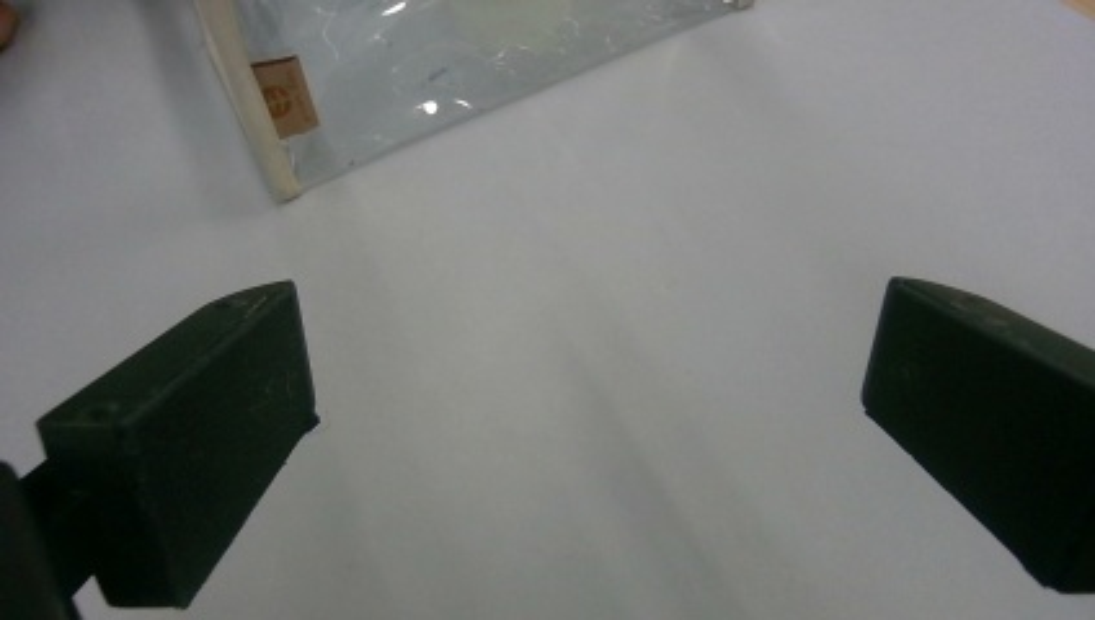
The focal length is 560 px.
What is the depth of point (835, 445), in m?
0.186
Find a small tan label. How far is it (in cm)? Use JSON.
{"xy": [285, 99], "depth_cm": 21.7}
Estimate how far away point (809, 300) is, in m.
0.210
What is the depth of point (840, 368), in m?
0.197
